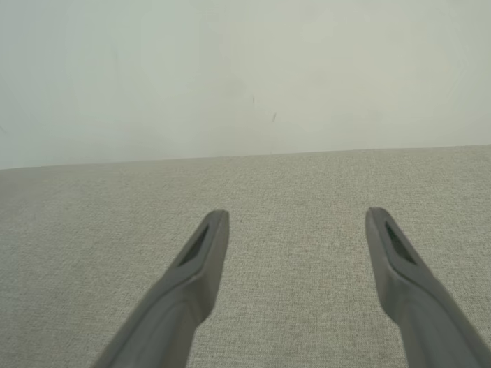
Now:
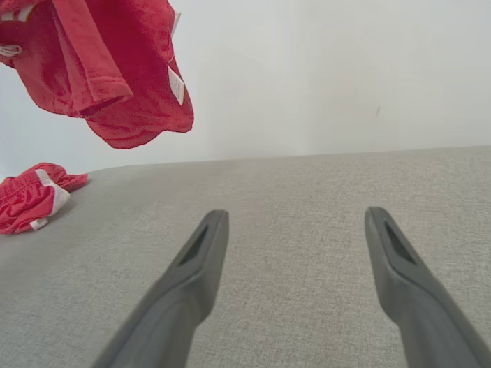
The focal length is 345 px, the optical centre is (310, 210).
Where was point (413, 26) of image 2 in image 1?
[300, 42]
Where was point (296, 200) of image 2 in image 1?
[180, 198]
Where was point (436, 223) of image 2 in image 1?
[299, 214]
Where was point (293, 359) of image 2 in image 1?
hidden
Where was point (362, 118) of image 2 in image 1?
[259, 124]
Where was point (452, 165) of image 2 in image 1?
[324, 166]
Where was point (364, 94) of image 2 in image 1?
[259, 102]
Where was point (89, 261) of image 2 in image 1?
out of view
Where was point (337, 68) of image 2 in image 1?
[233, 77]
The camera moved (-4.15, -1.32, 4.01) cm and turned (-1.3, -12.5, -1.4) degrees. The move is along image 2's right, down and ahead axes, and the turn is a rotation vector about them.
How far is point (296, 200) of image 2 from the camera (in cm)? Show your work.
Match in image 1: (180, 198)
Lens distortion: small
With the camera's turn undone = (180, 198) rotated by (1.3, 12.5, 1.4) degrees = (261, 189)
Disparity in x = 261 - 296 = -35 px
Pixels from centre = 261 - 310 = -49 px
Depth = (focal length · move right - pixels from centre · move ahead) / disparity = (345 · (-4.15) - (-49) · 4.01) / (-35) = (-1431.75 - (-196.49)) / (-35) = -1235.26 / (-35) = 35.3 cm
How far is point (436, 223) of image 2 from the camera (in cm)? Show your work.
Match in image 1: (299, 214)
Lens distortion: small
With the camera's turn undone = (299, 214) rotated by (1.3, 12.5, 1.4) degrees = (375, 207)
Disparity in x = 375 - 436 = -61 px
Pixels from centre = 375 - 310 = 65 px
Depth = (focal length · move right - pixels from centre · move ahead) / disparity = (345 · (-4.15) - 65 · 4.01) / (-61) = (-1431.75 - 260.65) / (-61) = -1692.4 / (-61) = 27.7 cm
